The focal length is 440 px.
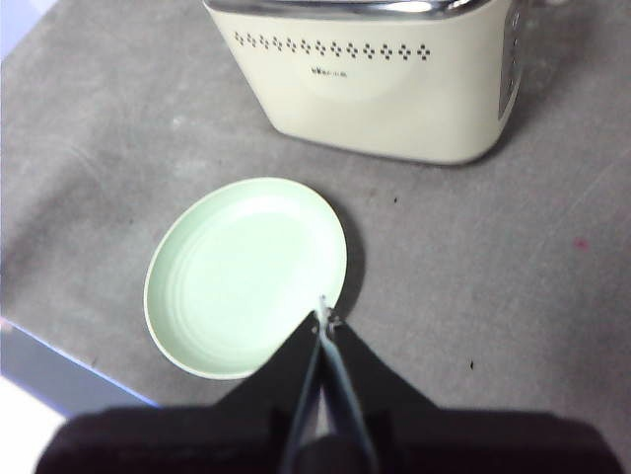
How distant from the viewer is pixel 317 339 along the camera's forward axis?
4.25 inches

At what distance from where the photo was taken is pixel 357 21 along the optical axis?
30.0cm

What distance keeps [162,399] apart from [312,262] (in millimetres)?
179

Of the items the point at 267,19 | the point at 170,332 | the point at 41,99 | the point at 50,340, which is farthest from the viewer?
the point at 41,99

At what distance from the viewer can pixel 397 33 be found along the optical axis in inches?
11.66

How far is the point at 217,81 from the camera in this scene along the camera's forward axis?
0.578 metres

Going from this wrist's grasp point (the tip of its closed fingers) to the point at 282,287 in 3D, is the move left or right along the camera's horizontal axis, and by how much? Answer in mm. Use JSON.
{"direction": "left", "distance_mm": 37}

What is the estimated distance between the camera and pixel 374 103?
0.365 meters

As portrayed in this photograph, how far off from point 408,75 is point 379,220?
0.452 feet

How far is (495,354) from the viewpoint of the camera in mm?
337

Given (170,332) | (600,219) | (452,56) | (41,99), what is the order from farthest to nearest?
(41,99) > (170,332) > (600,219) > (452,56)

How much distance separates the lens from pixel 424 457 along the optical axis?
5.3cm

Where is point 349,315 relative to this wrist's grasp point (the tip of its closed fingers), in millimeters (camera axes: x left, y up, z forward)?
(-22, -43, 247)

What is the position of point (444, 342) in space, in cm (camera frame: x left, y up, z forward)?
(-9.5, -8.4, 35.2)

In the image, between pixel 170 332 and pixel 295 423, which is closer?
pixel 295 423

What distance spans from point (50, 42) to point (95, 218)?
16.52 inches

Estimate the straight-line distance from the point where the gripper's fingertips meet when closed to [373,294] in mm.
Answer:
255

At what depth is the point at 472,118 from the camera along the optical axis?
35.5 cm

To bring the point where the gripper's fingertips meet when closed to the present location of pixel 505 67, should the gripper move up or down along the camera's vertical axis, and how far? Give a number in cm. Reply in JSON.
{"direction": "up", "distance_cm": 15.3}

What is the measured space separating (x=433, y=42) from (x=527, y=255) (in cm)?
18.6

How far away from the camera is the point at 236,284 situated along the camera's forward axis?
41.8cm

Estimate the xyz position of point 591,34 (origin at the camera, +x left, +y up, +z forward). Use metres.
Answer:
(-0.271, 0.205, 0.452)

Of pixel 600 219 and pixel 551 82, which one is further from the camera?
pixel 551 82

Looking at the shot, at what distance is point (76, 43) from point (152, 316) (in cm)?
54.5

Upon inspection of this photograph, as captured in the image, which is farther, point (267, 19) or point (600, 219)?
point (600, 219)

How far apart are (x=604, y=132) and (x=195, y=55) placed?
1.655 ft

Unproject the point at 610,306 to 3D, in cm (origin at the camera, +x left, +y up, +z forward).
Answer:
(-21.3, -5.3, 33.1)
